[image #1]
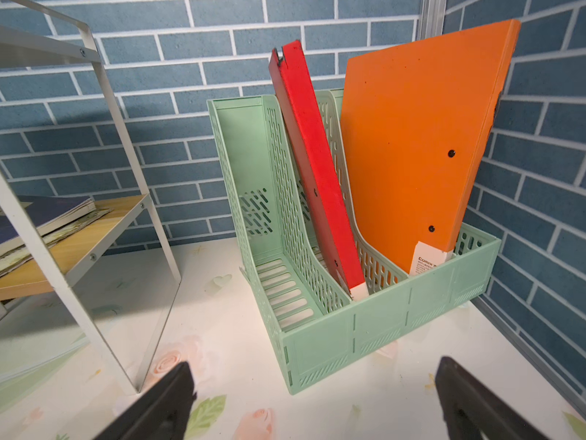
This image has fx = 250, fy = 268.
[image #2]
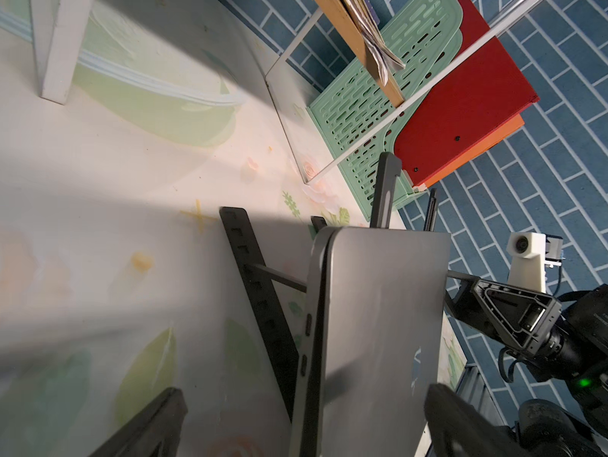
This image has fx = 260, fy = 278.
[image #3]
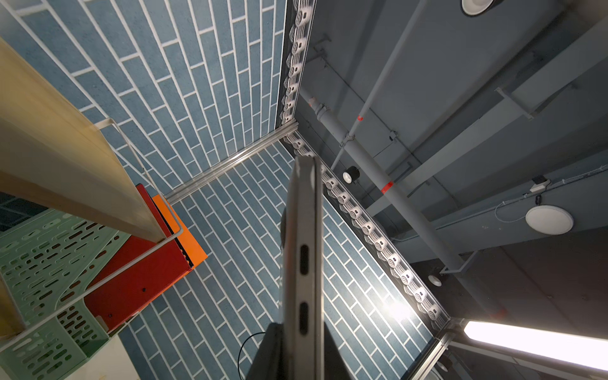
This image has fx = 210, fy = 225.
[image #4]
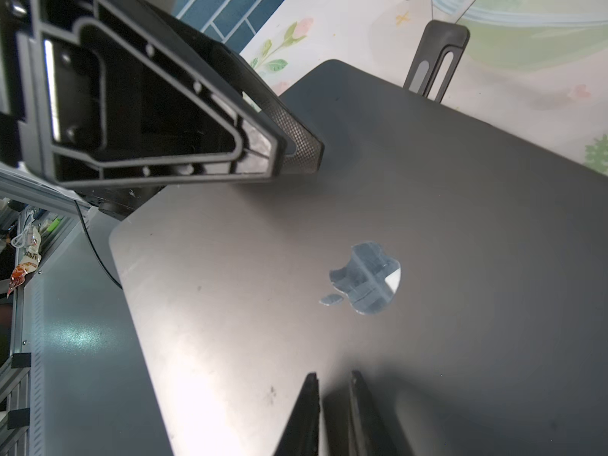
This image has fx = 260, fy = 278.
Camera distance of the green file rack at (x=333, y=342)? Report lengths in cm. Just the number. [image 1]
26.3

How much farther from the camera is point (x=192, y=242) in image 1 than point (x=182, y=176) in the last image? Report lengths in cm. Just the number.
51.6

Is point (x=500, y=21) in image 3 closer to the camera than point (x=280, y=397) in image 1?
no

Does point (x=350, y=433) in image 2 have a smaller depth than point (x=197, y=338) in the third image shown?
yes

